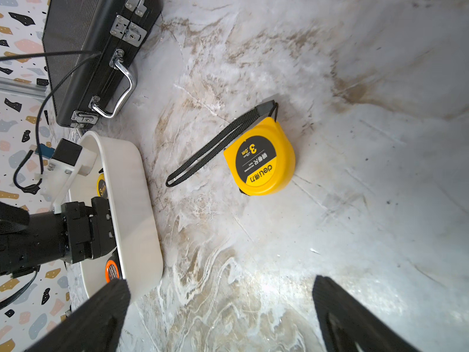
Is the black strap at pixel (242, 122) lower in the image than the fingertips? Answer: no
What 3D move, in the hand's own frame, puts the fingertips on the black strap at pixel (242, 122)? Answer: right by 1.9 cm / up by 4.3 cm / forward by 13.5 cm
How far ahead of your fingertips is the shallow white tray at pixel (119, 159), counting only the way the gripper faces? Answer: about 19.1 cm
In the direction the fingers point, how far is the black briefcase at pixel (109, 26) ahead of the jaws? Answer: about 24.6 cm
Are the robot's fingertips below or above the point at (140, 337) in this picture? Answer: above
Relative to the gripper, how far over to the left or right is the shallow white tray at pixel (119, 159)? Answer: left by 14.4 cm
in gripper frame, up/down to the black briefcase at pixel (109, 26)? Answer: up by 13.4 cm
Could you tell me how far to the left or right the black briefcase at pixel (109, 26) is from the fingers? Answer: left by 14.8 cm
